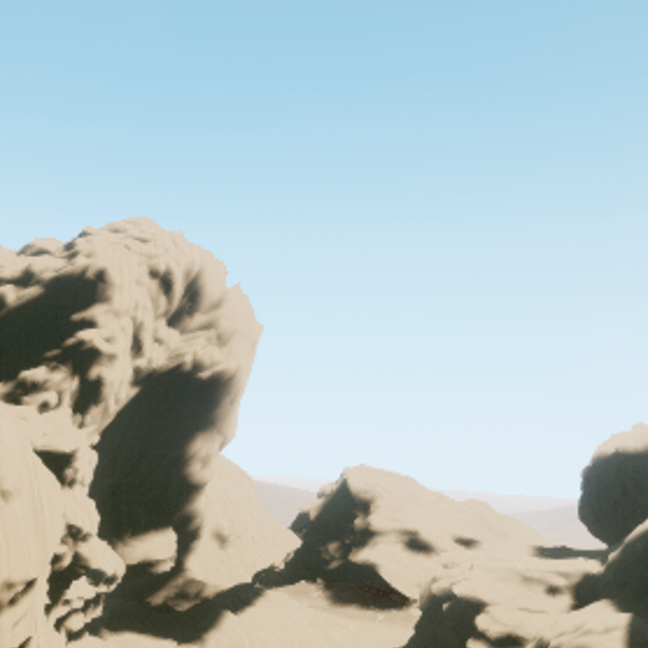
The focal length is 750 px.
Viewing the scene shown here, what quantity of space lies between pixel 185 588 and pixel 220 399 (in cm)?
2064

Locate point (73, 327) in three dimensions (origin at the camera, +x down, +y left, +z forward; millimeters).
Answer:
(464, 19655, 55984)

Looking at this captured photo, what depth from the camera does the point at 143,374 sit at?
205 feet

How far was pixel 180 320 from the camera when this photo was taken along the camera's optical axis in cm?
6867

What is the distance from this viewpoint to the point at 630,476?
75.5 meters

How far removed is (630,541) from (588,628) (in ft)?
36.4

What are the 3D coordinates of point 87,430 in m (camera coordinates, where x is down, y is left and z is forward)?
(8.46, 18.72, 55.80)

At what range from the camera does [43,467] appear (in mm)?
43636

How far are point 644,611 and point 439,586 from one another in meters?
23.1

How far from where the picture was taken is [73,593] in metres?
53.4

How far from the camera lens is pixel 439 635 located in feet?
219

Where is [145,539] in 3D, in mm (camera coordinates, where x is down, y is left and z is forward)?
(20677, 17149, 67318)

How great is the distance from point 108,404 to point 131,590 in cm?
2749

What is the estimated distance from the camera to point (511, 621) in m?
54.9

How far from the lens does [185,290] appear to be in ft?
222

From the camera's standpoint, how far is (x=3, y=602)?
121 feet
